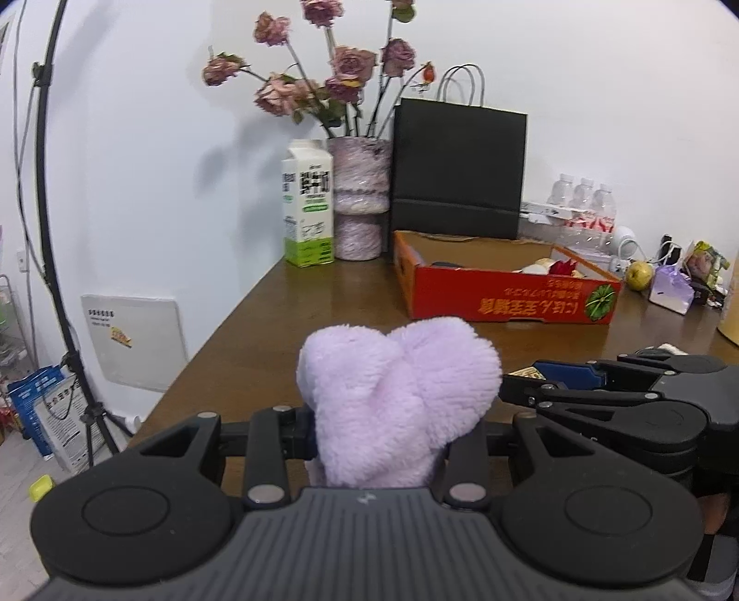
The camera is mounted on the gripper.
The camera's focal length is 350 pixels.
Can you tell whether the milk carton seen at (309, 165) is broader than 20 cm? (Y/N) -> N
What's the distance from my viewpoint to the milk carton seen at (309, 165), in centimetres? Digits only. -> 55.7
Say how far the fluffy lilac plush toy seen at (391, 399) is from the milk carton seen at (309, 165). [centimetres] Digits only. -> 55.7
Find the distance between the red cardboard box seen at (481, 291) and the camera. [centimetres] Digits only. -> 40.9
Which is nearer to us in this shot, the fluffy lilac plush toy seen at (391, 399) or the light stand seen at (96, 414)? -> fluffy lilac plush toy
